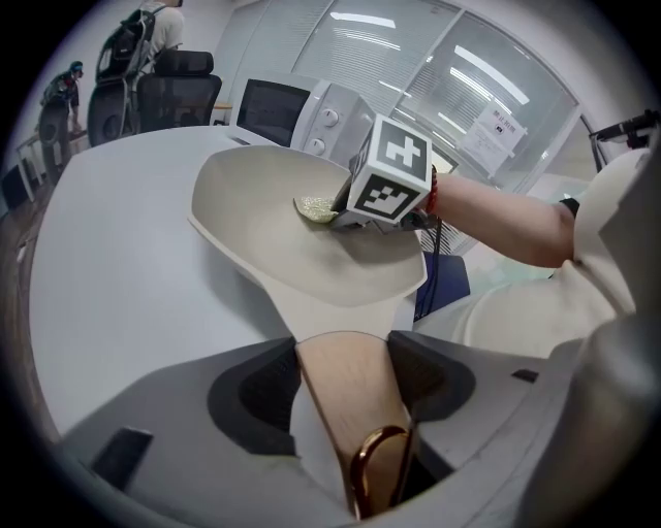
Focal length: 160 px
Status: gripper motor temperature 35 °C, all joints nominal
**How far does the camera sit from the surface at (369, 205)? In millimetres, please.**
Approximately 148 millimetres

**What's the 3D distance the surface at (418, 185) to the surface at (356, 221)? In millimetres, please.**
Approximately 119 millimetres

**Can you tell if the spot at (316, 209) is more than 590 millimetres away from the camera? Write 1 for yes and 0 for no.**
0

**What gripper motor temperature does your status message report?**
35 °C

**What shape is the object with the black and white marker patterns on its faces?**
A cube

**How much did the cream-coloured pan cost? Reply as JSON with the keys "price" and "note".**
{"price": null, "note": "I can't tell the price of the pan from a photo."}

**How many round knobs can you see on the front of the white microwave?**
Two

**Please determine whether the surface at (399, 211) is closer to the camera than the surface at (388, 145). Write 1 for yes and 0 for no.**
0

